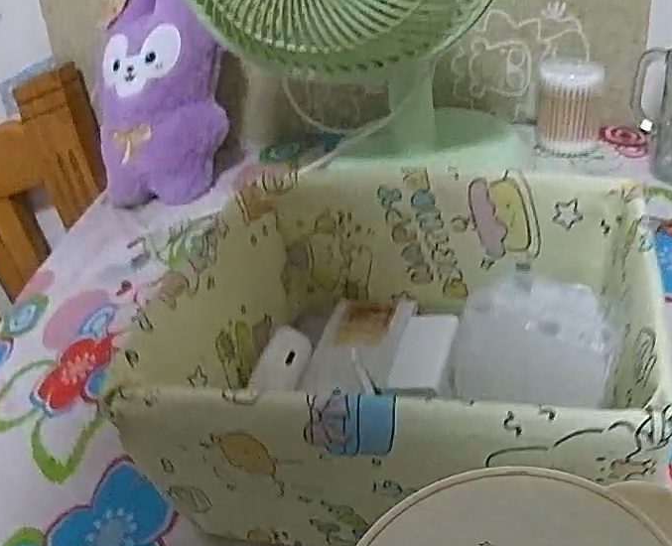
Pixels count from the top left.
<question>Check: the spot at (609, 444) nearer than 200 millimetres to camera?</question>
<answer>Yep</answer>
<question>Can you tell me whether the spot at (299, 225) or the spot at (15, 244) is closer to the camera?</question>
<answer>Pretty sure it's the spot at (299, 225).</answer>
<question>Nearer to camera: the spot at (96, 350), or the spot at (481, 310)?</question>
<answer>the spot at (481, 310)</answer>
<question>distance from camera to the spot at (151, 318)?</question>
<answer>I'd estimate 241 millimetres.</answer>
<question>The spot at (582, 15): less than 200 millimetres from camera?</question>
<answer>Nope</answer>
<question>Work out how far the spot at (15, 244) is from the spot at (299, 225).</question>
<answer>Around 568 millimetres.</answer>
